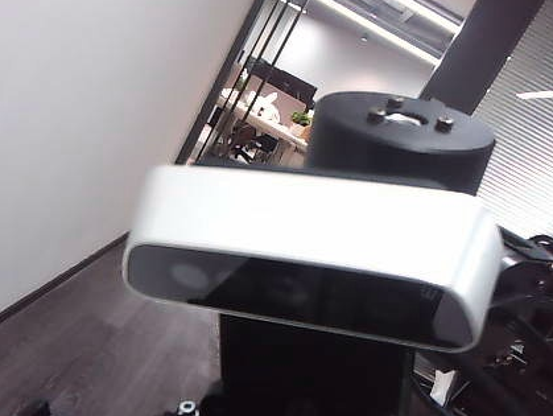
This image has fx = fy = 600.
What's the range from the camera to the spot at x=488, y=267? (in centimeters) The distance between the lens and the spot at x=488, y=267 is 11.9 centimeters.
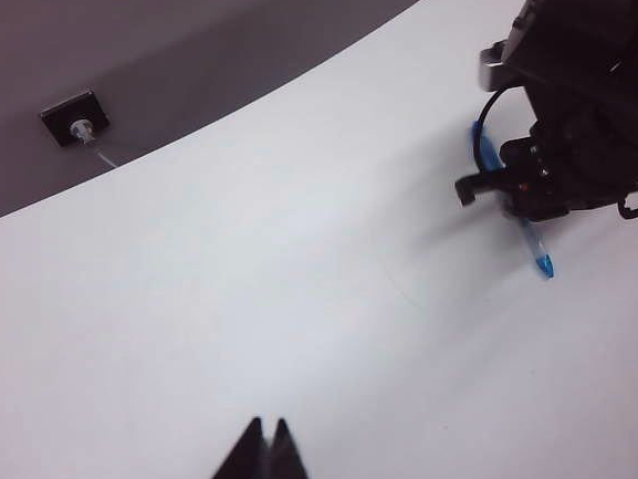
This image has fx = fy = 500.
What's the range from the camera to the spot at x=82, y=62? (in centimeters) The distance between the lens and the spot at x=82, y=62 is 73.2 centimeters.
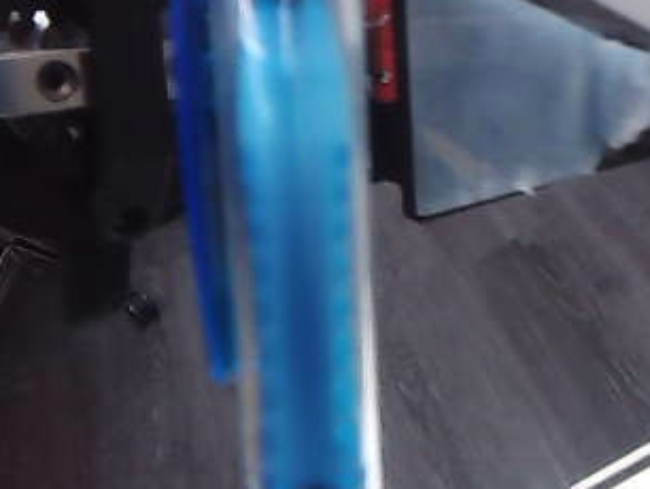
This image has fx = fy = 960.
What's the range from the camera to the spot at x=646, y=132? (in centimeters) The distance between the lens and the spot at x=646, y=132 is 12.0 centimeters.
